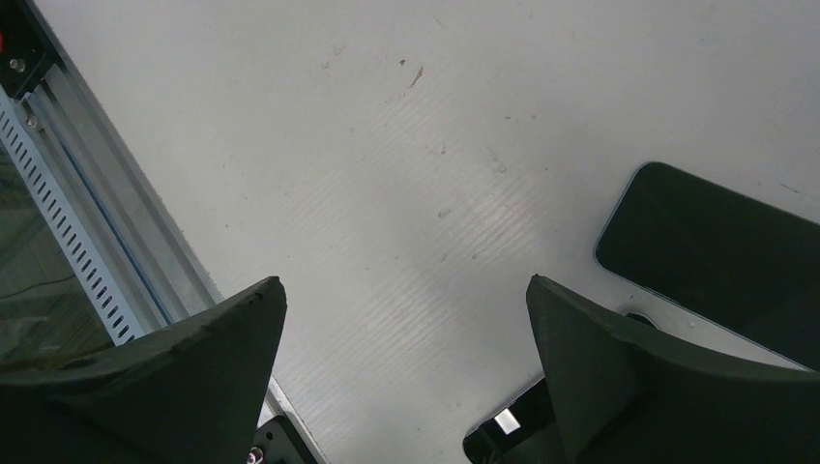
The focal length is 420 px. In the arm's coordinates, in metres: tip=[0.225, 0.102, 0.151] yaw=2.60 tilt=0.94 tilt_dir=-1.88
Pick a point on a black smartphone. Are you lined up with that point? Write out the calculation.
Black smartphone: at (716, 250)
Where the gripper would land if lowered vertically: (472, 265)
Error right in the image ≈ 0.141 m
Error up in the image ≈ 0.010 m
Image right, in the arm's axes = (cos(yaw), sin(yaw)) = (cos(2.60), sin(2.60)) = (-0.857, 0.516)
Image up, in the arm's axes = (-sin(yaw), cos(yaw)) = (-0.516, -0.857)
Move = error right · image right + error up · image up = 0.141 · (-0.857, 0.516) + 0.010 · (-0.516, -0.857) = (-0.126, 0.064) m
New position = tip + move = (0.225, 0.102) + (-0.126, 0.064) = (0.099, 0.166) m
Length of the move = √((-0.126)² + 0.064²) = 0.141 m
Lined up (within 0.02 m)? 0.141 ≥ 0.02, so no
